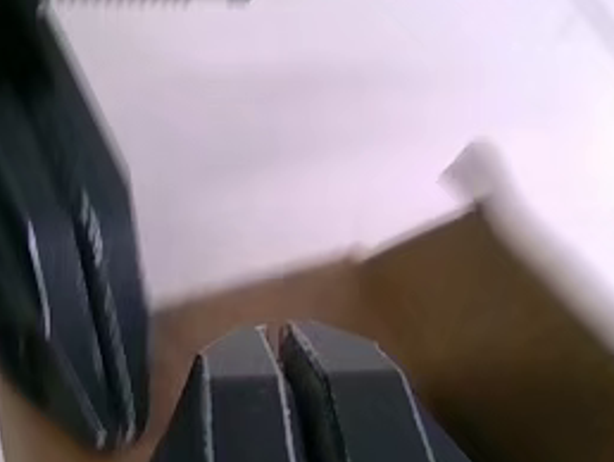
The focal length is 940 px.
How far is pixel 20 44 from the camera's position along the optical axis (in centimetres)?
13.8

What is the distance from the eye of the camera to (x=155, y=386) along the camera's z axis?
12.8 centimetres

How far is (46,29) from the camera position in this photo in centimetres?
14.3

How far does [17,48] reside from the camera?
0.451 feet

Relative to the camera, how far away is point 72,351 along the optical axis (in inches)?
4.62

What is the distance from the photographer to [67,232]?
0.409 ft

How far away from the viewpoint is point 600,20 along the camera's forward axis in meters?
0.342

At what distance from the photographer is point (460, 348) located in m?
0.141

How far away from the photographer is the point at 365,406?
2.97 inches

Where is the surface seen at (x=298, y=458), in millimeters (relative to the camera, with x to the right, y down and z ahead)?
(-1, 17, 71)

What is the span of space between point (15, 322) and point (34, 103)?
0.034 metres

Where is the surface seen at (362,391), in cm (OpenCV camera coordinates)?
(0.4, 1.3, 7.7)

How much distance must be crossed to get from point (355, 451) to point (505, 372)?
0.069m

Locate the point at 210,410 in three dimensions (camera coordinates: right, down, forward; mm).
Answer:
(-8, 14, 73)
